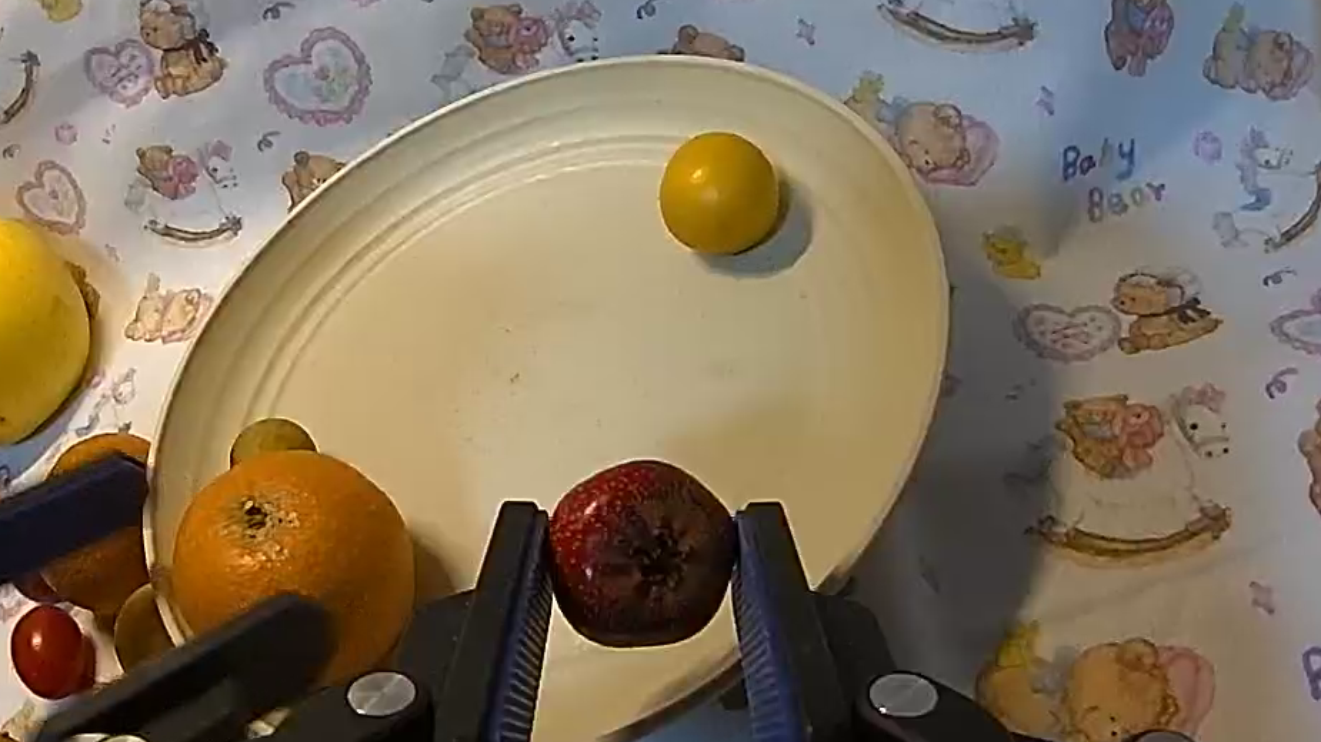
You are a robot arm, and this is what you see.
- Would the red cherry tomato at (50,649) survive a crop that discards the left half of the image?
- No.
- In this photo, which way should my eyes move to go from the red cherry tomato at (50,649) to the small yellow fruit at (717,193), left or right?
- Right.
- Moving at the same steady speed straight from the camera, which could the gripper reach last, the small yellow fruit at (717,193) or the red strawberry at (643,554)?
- The small yellow fruit.
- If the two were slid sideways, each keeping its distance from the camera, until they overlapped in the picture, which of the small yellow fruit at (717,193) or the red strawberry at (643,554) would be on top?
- The red strawberry.
